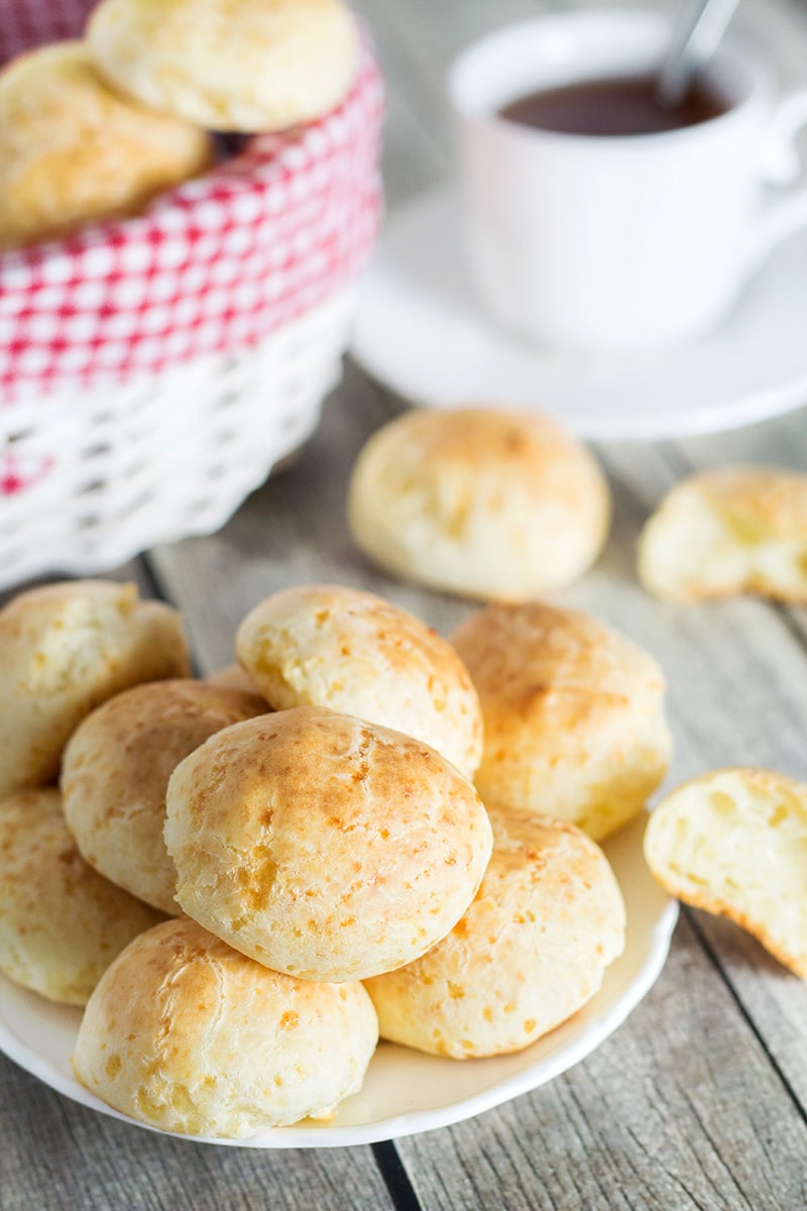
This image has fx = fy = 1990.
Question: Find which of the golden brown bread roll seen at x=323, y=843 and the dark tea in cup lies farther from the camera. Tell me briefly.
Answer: The dark tea in cup is farther.

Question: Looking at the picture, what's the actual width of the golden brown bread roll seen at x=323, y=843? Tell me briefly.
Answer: I'd estimate 2.3 in.

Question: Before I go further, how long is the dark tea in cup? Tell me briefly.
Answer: Estimated 2.7 in.

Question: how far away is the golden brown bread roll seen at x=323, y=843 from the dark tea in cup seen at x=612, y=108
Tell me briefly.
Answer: roughly 12.3 in

